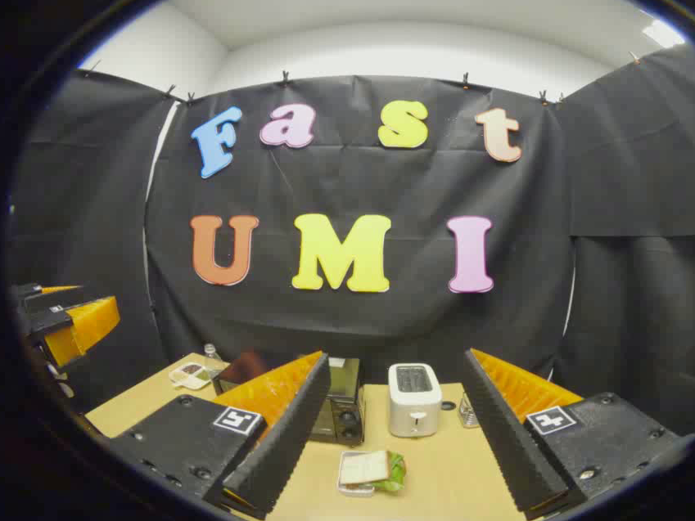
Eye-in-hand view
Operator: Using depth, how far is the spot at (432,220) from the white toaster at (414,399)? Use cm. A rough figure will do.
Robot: roughly 66 centimeters
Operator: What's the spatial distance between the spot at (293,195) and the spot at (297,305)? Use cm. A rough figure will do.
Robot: roughly 46 centimeters
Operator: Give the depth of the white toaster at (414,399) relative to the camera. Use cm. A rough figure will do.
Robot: roughly 51 centimeters
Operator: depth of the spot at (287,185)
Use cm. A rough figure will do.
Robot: roughly 96 centimeters
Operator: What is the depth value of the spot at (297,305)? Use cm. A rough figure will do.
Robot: roughly 95 centimeters
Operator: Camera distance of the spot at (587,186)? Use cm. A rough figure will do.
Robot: roughly 62 centimeters
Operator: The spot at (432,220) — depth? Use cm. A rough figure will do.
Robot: roughly 88 centimeters
